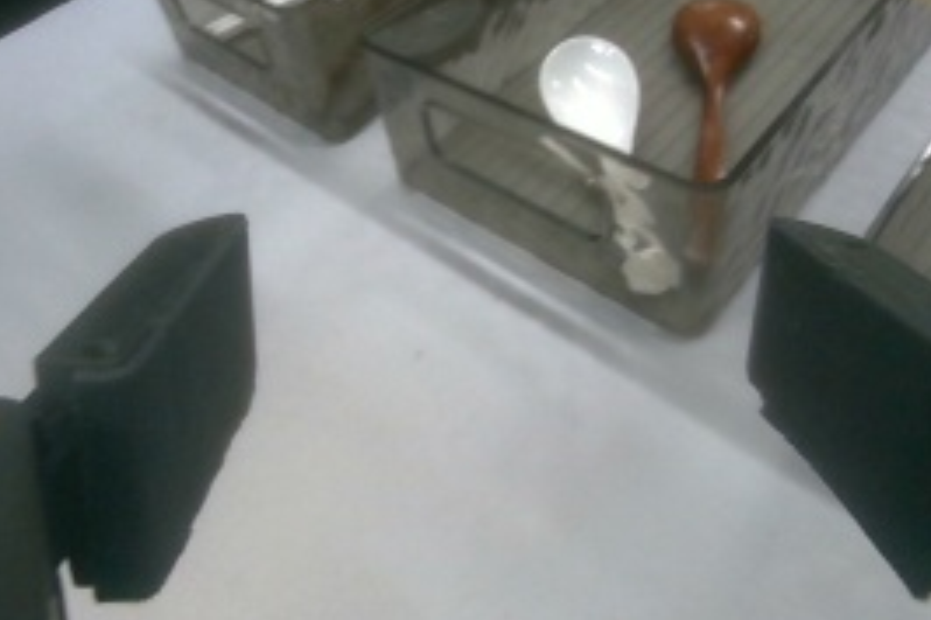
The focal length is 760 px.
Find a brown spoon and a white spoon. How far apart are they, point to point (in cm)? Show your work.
Brown spoon: at (712, 36), depth ≈ 35.4 cm
White spoon: at (589, 85), depth ≈ 33.9 cm
Offset across the image ≈ 6.6 cm
Depth offset = 35.4 - 33.9 = 1.5 cm
Total distance = √(offset across the image² + depth offset²) = √(6.6² + 1.5²) = 6.8 cm
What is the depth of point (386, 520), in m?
0.24
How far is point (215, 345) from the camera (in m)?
0.08
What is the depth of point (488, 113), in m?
0.26
